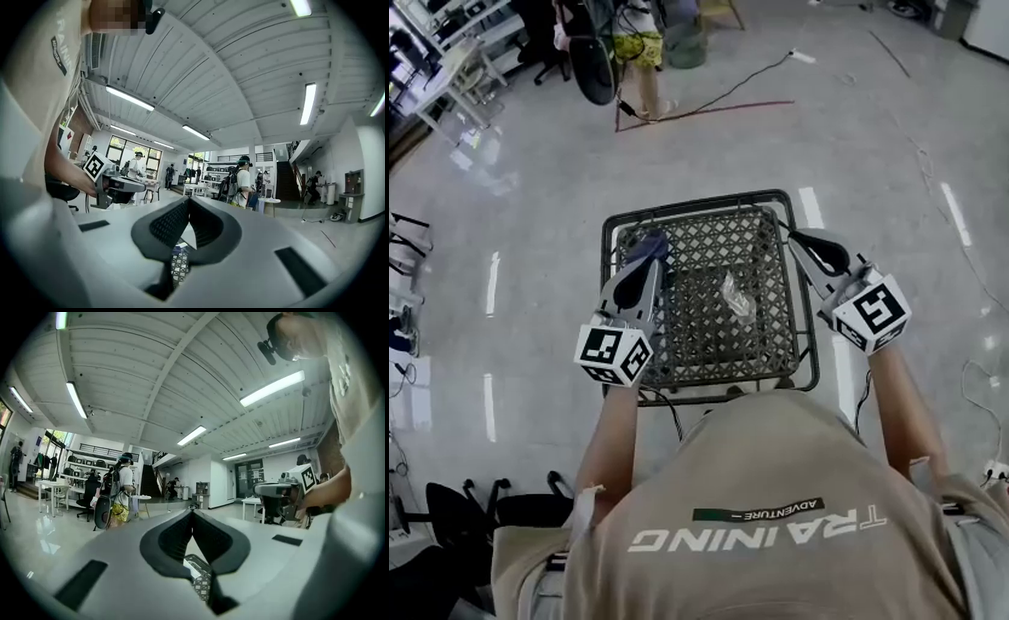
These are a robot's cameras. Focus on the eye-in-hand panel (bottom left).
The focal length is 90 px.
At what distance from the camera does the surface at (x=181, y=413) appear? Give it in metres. 2.123 m from the camera.
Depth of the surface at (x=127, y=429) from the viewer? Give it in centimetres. Roughly 268.8 cm from the viewpoint.
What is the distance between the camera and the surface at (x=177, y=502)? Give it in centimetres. It's about 399.9 cm away.
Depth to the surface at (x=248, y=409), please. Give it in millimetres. Somewhere near 1808 mm.
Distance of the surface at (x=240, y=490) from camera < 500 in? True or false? True
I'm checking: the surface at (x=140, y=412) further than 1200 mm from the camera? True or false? True
